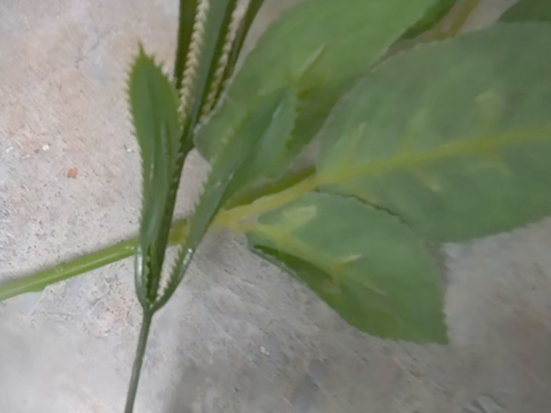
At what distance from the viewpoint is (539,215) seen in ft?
0.349

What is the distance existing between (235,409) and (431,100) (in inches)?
3.41

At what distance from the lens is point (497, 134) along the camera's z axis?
0.331 ft

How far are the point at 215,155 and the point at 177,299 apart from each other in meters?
0.047

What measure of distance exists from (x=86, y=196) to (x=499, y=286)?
11.5cm

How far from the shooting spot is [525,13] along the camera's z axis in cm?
12.0

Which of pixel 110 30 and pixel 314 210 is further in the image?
pixel 110 30

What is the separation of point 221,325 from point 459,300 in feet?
0.200

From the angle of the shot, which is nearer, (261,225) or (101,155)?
(261,225)

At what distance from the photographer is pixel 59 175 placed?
0.136 m

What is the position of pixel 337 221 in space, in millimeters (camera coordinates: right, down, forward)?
(13, 4, 110)

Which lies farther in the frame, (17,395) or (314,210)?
(17,395)

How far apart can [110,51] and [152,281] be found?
0.229 ft

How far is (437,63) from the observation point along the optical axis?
102mm

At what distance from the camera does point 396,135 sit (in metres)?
0.103

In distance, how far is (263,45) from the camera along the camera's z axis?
0.099 meters

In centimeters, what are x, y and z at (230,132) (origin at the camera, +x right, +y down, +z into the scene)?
(-1.1, -1.5, 10.1)

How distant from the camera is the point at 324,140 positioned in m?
0.106

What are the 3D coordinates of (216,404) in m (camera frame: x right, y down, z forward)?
(-0.017, 0.053, 0.125)

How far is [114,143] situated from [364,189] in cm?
7.5

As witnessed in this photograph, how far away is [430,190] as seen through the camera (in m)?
0.105
